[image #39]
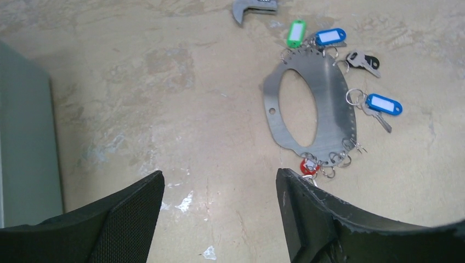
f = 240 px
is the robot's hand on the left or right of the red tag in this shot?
left
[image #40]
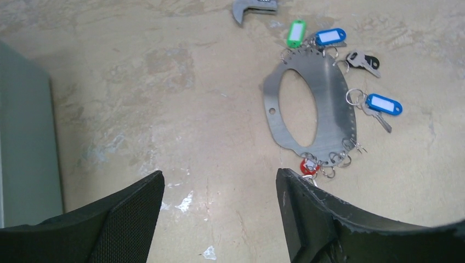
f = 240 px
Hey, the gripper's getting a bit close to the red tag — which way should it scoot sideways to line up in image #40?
right
